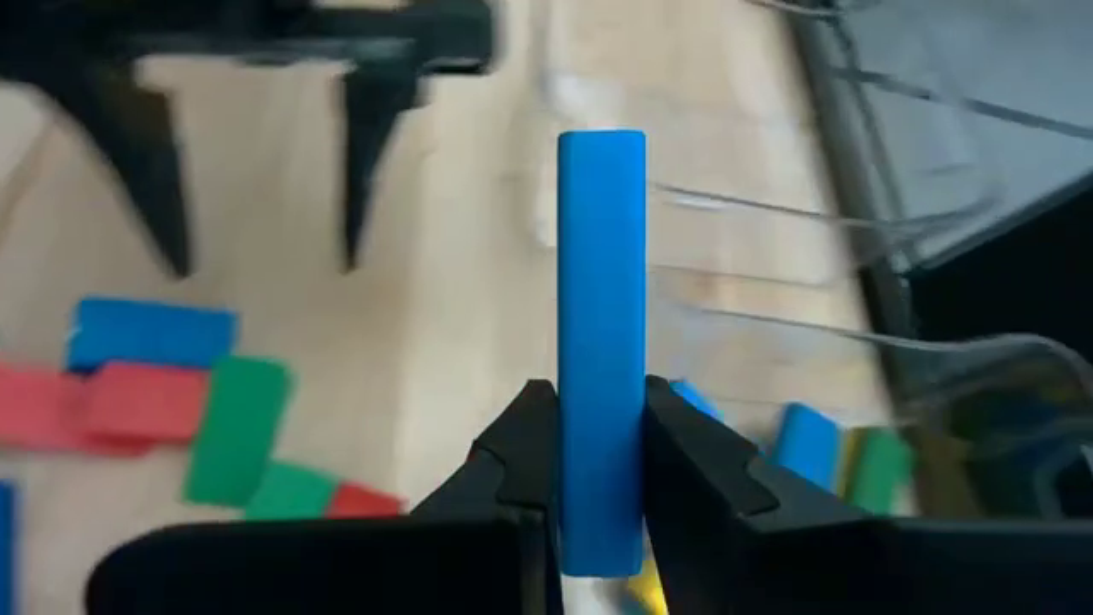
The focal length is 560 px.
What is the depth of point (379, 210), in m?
0.316
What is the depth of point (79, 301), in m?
0.233
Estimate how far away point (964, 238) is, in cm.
42.6
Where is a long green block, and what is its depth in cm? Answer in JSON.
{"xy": [251, 381], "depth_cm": 24.1}
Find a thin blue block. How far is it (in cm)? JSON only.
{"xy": [602, 156], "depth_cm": 8.8}
